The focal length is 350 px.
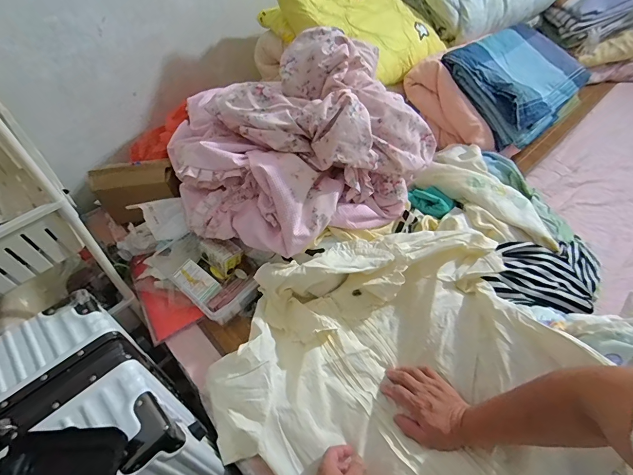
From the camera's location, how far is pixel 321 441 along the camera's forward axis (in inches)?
21.50

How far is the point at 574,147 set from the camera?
1027 mm

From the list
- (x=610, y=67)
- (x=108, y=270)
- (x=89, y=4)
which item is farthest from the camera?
(x=610, y=67)

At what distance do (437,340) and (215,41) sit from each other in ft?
3.226

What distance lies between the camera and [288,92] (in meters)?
0.657

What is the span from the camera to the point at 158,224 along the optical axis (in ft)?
2.322

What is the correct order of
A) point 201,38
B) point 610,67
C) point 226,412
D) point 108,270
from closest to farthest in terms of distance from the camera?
point 226,412 → point 108,270 → point 201,38 → point 610,67

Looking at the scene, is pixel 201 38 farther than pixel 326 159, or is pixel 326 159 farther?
pixel 201 38

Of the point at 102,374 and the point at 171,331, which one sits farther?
the point at 171,331

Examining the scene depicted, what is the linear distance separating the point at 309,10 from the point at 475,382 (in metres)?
0.848

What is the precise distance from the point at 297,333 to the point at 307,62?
1.635 feet

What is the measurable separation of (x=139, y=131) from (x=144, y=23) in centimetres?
26.3

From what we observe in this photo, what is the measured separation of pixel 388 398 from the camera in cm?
58.6

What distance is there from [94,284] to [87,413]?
51.9cm

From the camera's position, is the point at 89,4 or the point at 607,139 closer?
the point at 89,4

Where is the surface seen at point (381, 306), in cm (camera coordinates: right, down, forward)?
(12.7, 13.5, 67.4)

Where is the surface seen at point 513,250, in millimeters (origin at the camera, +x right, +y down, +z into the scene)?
(394, 26, 695)

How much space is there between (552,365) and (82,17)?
1.121m

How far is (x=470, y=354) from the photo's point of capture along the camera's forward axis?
0.570 m

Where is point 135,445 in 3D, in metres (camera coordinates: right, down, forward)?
(-0.191, 0.218, 0.365)

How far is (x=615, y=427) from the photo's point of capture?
0.327 m

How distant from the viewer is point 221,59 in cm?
104.4

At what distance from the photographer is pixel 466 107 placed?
0.839 m
